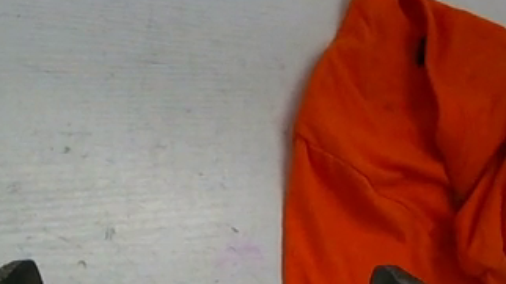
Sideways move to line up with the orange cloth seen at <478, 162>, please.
0.156 meters to the right.
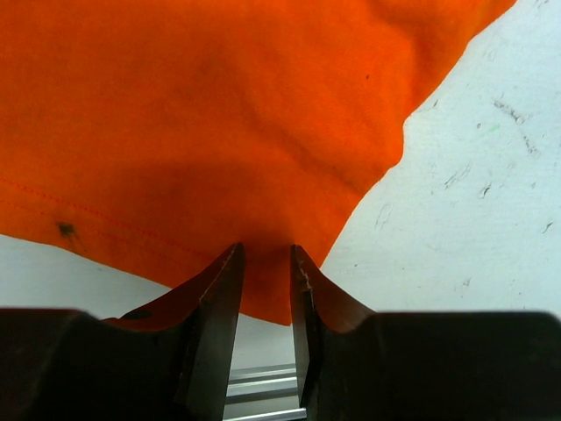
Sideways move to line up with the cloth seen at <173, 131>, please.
0.032 meters to the left.
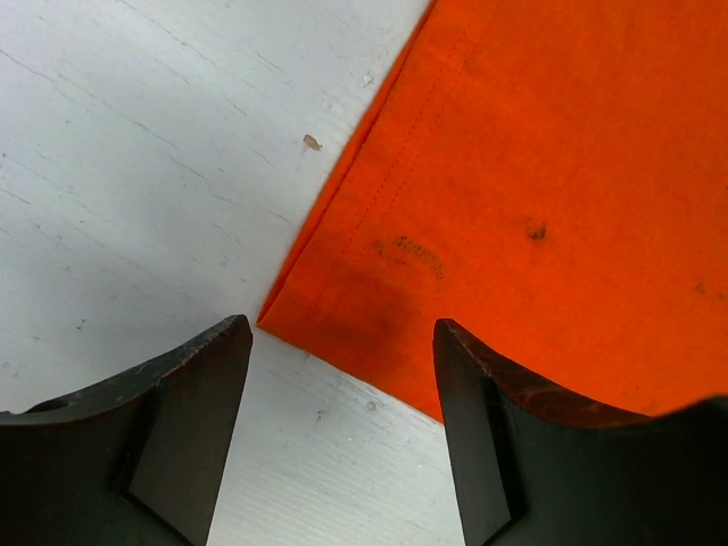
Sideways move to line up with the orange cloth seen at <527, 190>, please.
0.070 meters to the right.
